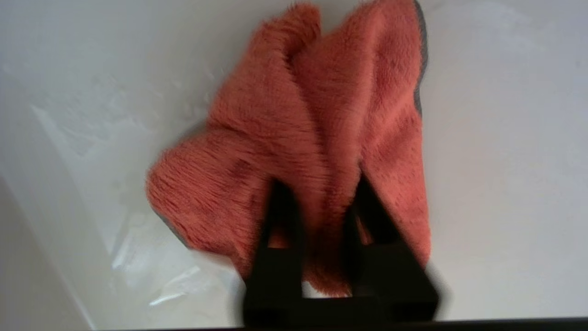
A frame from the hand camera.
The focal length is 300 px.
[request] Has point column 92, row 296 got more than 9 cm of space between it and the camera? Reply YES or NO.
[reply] YES
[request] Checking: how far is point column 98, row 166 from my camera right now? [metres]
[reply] Roughly 0.157 m from the viewpoint.
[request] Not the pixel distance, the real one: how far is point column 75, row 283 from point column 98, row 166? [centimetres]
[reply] Roughly 7.6 cm in a straight line.
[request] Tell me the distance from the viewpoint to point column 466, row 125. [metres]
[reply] It's roughly 0.171 m from the lens.
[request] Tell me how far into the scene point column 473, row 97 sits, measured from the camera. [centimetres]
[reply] Somewhere near 16.7 cm.
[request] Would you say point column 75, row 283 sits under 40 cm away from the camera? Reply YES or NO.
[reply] YES
